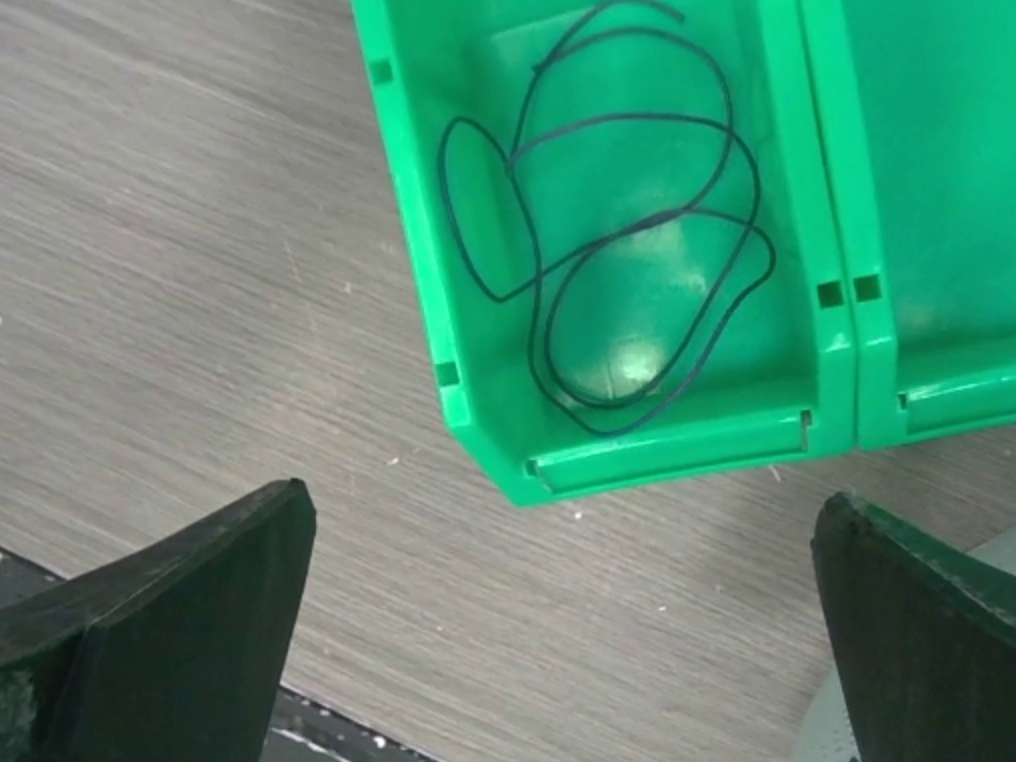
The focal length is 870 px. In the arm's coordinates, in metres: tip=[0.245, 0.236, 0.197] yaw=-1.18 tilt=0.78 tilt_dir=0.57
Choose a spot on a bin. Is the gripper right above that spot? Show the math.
Bin: at (665, 453)
Where the gripper would land: (644, 402)
Error right in the picture: about 0.009 m
Error up in the picture: about -0.016 m
Picture right, in the arm's axes = (cos(yaw), sin(yaw)) = (cos(-1.18), sin(-1.18)) = (0.381, -0.925)
Picture up, in the arm's axes = (-sin(yaw), cos(yaw)) = (0.925, 0.381)
Move = error right * picture right + error up * picture up = 0.009 * (0.381, -0.925) + (-0.016) * (0.925, 0.381) = (-0.011, -0.014) m
Target = tip + move = (0.245, 0.236) + (-0.011, -0.014) = (0.234, 0.222) m
Length of the move = sqrt((-0.011)^2 + (-0.014)^2) = 0.018 m
Lined up (within 0.02 m)? 0.018 < 0.02, so yes
